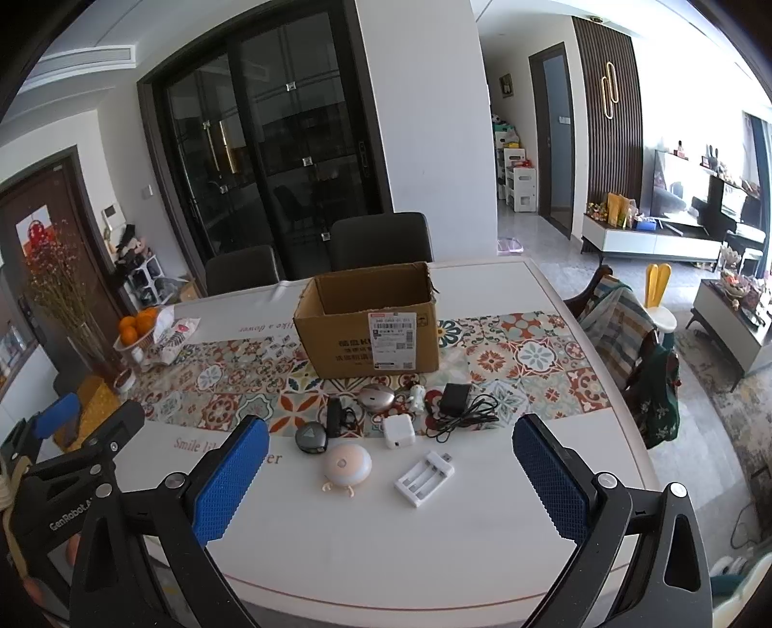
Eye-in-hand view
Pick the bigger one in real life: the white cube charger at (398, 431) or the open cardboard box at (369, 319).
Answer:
the open cardboard box
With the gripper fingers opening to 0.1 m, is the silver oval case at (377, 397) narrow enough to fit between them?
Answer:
yes
